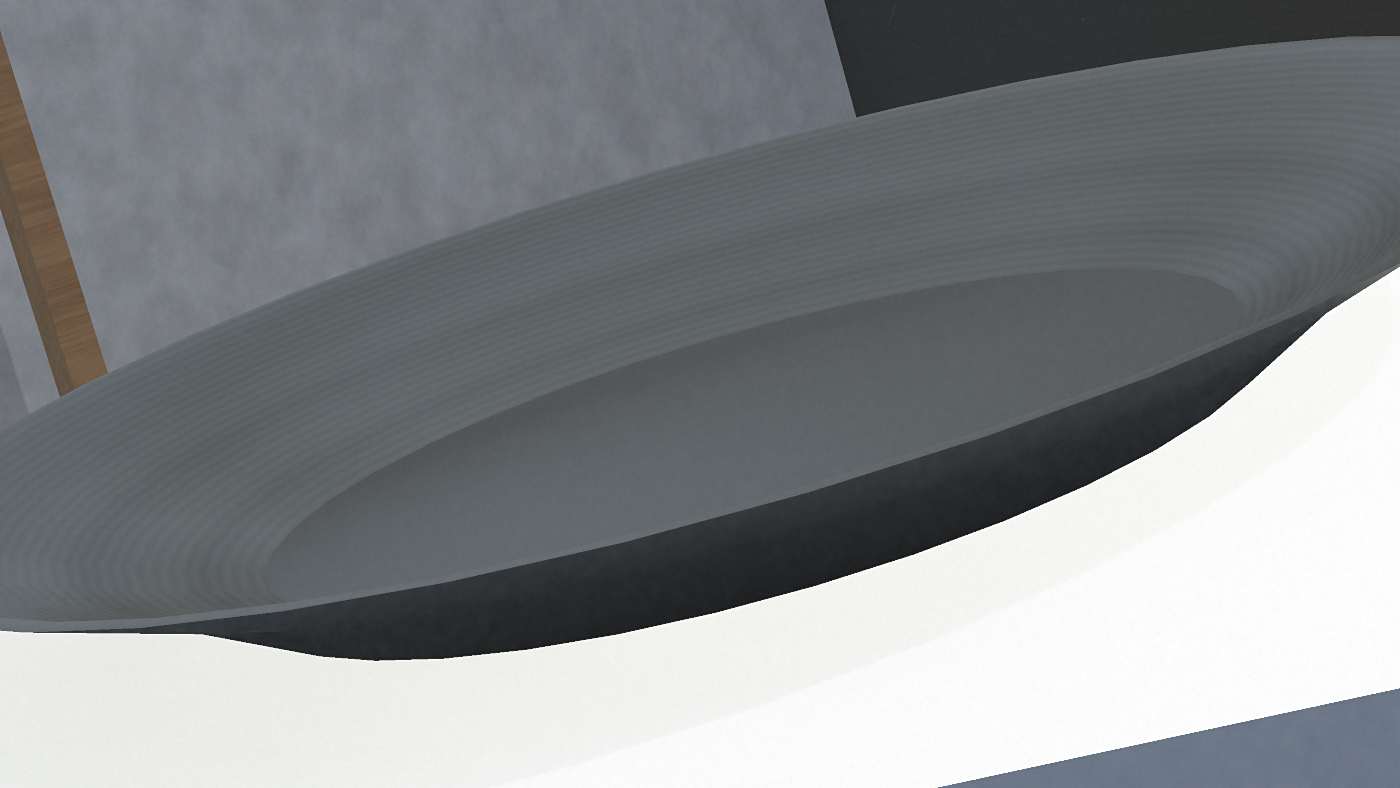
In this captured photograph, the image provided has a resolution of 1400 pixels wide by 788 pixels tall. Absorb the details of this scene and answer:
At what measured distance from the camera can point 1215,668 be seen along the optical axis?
441mm

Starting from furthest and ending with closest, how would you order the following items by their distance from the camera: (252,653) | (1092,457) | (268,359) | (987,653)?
1. (268,359)
2. (252,653)
3. (1092,457)
4. (987,653)

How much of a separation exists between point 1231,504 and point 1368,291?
0.282 ft

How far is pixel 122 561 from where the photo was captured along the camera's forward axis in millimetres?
574

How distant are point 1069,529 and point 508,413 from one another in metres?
0.14

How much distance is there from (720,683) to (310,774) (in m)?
0.05

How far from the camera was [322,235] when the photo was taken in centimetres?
433.8

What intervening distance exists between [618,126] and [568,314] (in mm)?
4025

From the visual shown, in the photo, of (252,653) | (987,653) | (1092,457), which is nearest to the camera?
(987,653)

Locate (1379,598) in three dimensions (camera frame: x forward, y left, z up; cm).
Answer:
(44.8, -6.7, -2.0)

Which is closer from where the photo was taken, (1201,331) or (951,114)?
(1201,331)

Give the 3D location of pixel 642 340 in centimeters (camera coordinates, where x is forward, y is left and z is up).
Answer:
(64.1, 0.8, 0.8)

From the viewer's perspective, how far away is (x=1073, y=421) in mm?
480

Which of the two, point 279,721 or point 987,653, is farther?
point 279,721

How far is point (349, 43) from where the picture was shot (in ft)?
14.38

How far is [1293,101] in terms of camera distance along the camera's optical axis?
0.62 metres

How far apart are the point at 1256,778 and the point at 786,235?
0.24 m

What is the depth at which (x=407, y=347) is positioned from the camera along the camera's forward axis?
64.7cm

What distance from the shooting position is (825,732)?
1.496 feet

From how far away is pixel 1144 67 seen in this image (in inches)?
25.64

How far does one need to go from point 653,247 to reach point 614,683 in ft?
0.57

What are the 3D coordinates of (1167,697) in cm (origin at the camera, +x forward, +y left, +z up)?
(43.6, -4.5, -2.9)
